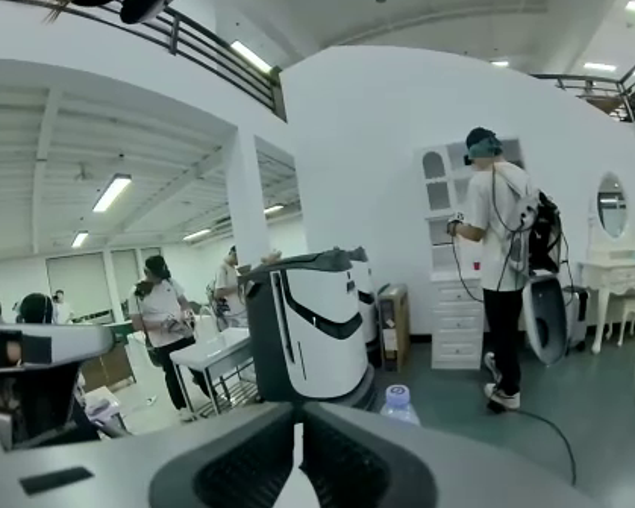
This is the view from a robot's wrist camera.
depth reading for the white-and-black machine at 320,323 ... 3.8ft
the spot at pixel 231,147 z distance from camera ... 6.4ft
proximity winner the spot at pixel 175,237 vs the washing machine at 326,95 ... not found
